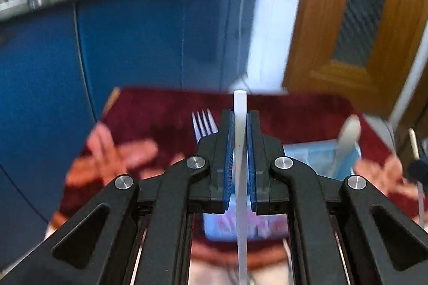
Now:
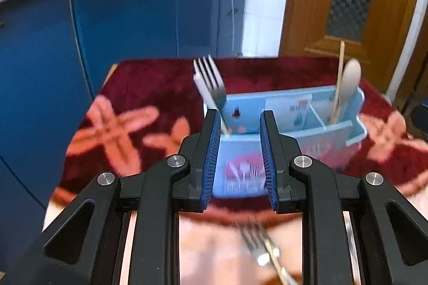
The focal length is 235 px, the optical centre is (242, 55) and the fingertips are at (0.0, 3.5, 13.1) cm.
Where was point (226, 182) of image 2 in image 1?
[217, 227]
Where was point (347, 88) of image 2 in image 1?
[345, 147]
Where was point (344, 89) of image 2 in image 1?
[342, 148]
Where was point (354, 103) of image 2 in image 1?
[350, 159]
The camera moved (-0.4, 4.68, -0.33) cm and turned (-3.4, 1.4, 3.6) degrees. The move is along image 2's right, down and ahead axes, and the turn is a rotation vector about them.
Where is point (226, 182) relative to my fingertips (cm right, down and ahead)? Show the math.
In image 1: (217, 227)
Lens distortion: too large to triangulate
Depth ≈ 22.4 cm
Right of the camera ≈ -1.7 cm
Down from the camera ≈ 13.6 cm
Offset = (right, down, depth) - fingertips = (-1.7, 13.6, 22.4) - (0.0, 3.5, 13.1) = (-1.7, 10.1, 9.3) cm
Between the fingers? no
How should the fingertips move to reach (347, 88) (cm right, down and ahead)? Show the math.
In image 1: (345, 147)
Lens distortion: too large to triangulate
Depth ≈ 26.8 cm
Right of the camera ≈ 13.1 cm
Down from the camera ≈ 4.1 cm
Offset = (right, down, depth) - fingertips = (13.1, 4.1, 26.8) - (0.0, 3.5, 13.1) = (13.1, 0.6, 13.7) cm
Between the fingers? no
